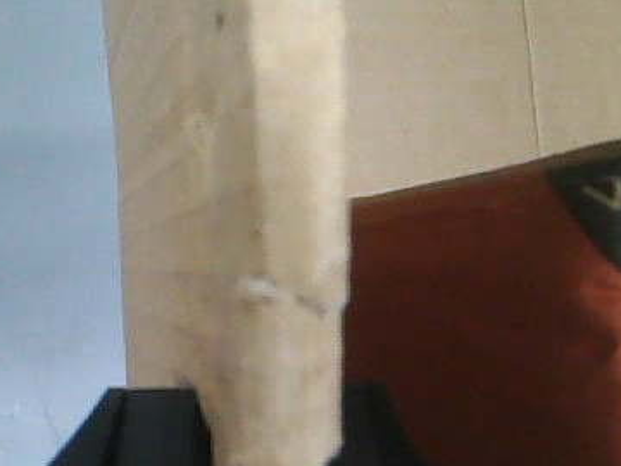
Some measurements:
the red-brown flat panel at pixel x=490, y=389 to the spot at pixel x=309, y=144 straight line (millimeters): 111
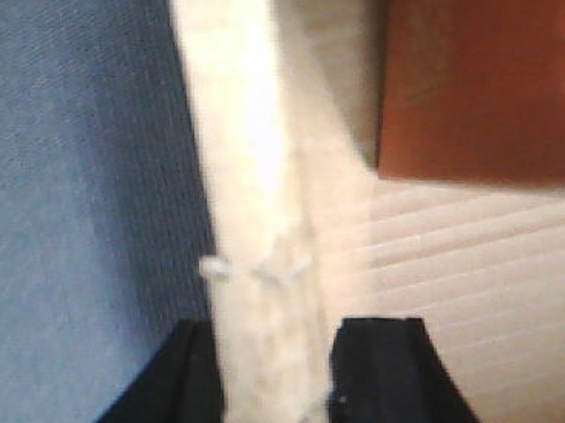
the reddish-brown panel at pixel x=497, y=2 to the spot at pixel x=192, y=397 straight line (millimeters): 89
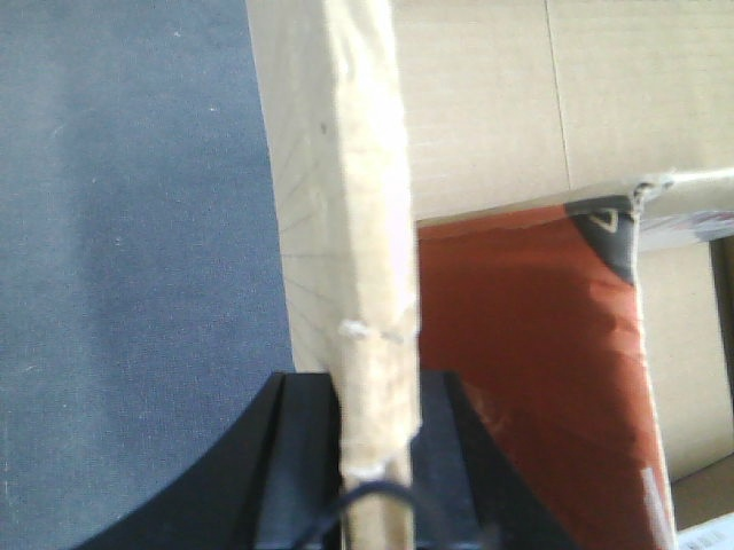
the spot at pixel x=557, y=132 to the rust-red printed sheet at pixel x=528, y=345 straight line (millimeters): 162
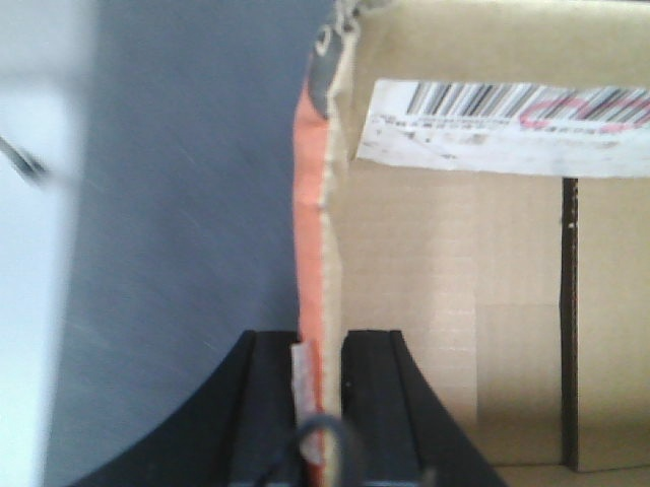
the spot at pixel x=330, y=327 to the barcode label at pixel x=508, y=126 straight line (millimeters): 111
